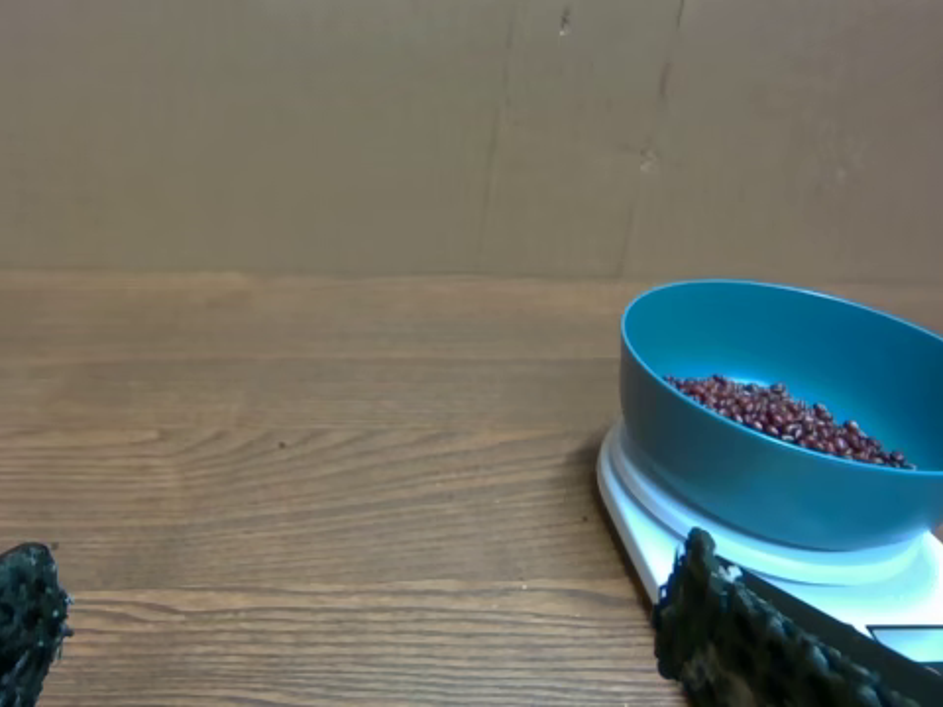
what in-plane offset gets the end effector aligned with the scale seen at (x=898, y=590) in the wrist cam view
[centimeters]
right by 23.3 centimetres and down by 14.6 centimetres
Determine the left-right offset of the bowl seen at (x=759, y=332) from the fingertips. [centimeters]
right by 22.4 centimetres
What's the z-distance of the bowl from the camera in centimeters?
37.1 centimetres
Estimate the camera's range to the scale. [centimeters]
28.1 centimetres
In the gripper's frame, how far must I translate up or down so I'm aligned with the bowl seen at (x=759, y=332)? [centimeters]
down by 7.9 centimetres
